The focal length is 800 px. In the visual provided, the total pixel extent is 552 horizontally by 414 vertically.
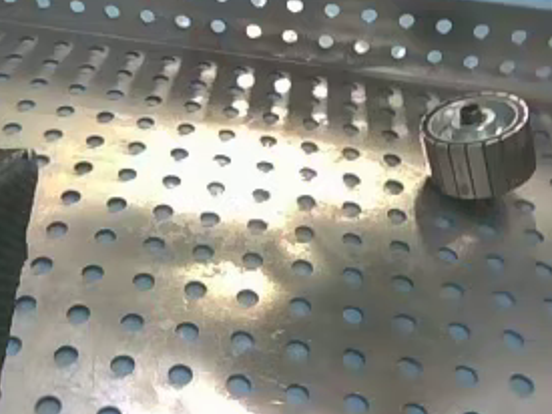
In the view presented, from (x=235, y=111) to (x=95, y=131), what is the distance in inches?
2.08

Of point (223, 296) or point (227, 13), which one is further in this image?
point (227, 13)

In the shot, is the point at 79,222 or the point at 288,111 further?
the point at 288,111

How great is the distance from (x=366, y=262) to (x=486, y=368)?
0.146ft

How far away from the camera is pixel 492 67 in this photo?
31.1 cm

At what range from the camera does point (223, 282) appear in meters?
0.226

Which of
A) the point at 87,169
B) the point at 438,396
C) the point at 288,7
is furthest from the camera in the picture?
the point at 288,7

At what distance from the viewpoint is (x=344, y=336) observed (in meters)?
0.218

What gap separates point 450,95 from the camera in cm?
31.2

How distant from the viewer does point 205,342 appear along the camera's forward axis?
0.690 feet

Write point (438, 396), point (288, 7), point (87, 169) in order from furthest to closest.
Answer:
1. point (288, 7)
2. point (87, 169)
3. point (438, 396)

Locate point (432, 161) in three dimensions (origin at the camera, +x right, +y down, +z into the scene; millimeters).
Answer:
(51, -15, 263)

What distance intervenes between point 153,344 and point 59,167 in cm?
7.3

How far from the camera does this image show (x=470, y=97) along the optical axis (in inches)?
10.44

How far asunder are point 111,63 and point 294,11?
2.90 inches

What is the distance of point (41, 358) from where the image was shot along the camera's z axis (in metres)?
0.197

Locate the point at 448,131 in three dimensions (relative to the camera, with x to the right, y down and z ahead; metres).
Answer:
(0.055, -0.024, 0.257)

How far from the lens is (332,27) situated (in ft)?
1.001

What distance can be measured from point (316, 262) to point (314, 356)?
0.034m

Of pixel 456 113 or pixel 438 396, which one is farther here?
pixel 456 113

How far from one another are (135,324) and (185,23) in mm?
139

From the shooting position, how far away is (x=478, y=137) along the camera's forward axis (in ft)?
0.821

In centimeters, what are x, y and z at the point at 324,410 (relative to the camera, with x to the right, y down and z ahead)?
(1.1, 4.9, 20.0)
